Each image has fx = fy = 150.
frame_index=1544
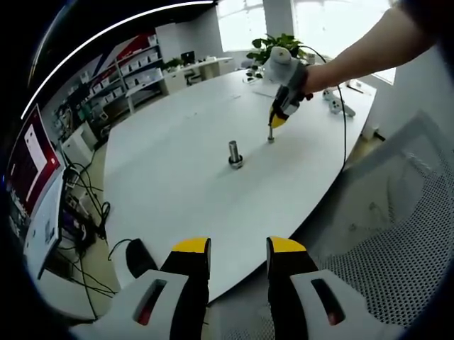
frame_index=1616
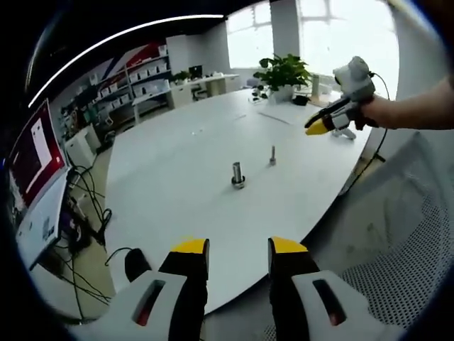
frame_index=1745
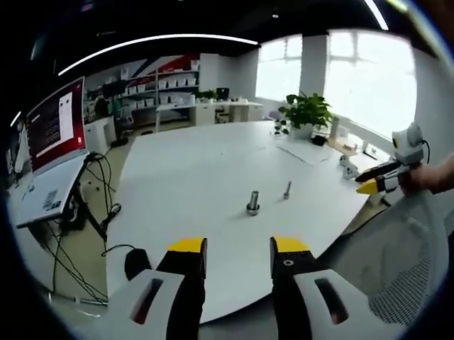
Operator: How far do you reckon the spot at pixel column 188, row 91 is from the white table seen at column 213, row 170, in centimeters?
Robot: 525.2 cm
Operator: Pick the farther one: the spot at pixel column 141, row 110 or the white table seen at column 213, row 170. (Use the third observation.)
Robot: the spot at pixel column 141, row 110
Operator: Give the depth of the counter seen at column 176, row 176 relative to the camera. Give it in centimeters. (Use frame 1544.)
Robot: 37.6 cm
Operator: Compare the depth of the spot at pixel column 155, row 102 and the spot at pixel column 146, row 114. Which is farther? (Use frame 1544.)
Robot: the spot at pixel column 155, row 102
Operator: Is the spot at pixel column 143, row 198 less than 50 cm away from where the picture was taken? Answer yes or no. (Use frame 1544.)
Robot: yes
